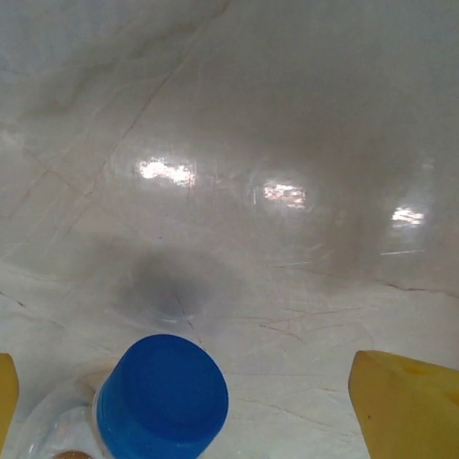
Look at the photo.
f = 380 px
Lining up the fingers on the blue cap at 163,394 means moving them 0.4 centimeters to the left and 0.1 centimeters down.
